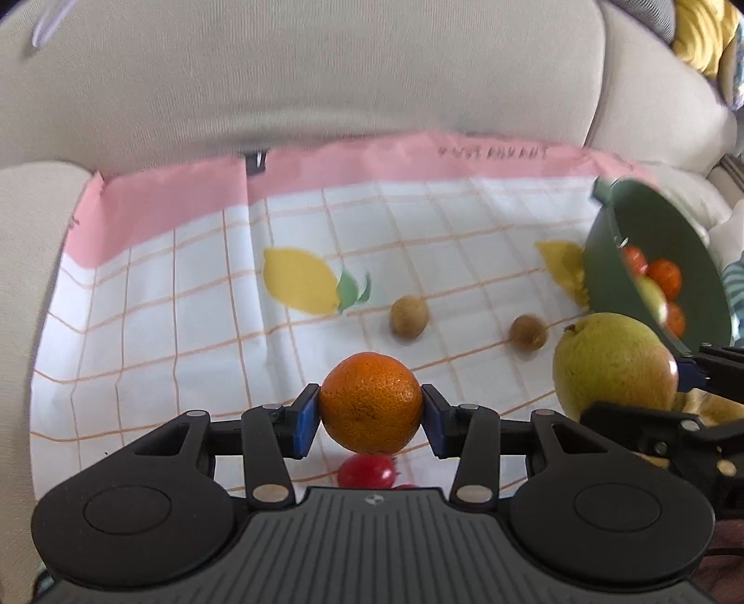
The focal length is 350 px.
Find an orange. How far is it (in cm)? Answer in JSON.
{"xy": [370, 401], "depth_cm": 12.3}
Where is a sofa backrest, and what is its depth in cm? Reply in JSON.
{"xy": [135, 84], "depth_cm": 23.6}
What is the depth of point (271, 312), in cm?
22.8
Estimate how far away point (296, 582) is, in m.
0.040
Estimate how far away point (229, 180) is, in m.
0.284
